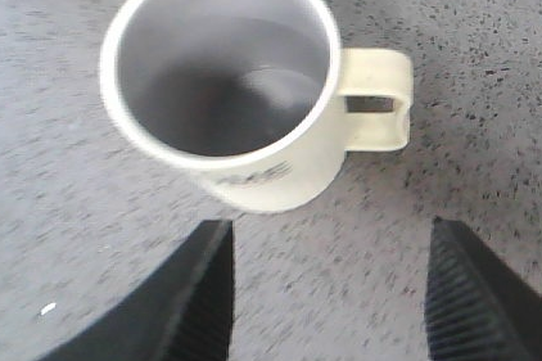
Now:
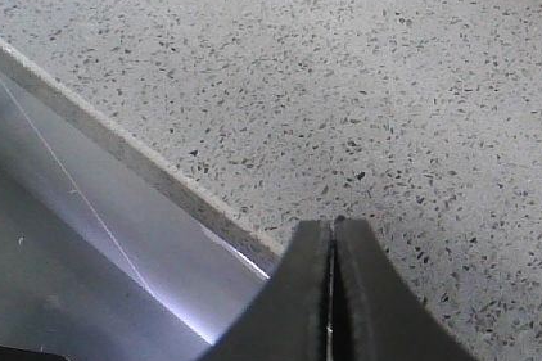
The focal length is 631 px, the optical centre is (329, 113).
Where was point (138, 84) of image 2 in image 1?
out of view
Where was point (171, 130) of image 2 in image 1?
out of view
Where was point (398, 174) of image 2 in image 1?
out of view
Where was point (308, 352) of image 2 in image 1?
on the gripper
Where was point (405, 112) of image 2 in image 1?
out of view
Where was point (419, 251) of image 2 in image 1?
out of view
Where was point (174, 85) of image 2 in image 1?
out of view
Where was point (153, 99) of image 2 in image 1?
out of view
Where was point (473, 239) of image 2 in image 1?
out of view
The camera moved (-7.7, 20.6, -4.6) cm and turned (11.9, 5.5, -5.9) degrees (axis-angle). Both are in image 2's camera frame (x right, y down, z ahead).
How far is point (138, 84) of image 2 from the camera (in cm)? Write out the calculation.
In image 1: out of view, so can't triangulate
Depth ≈ 26.2 cm
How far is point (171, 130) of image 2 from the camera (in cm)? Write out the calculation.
In image 1: out of view, so can't triangulate
Depth ≈ 25.1 cm
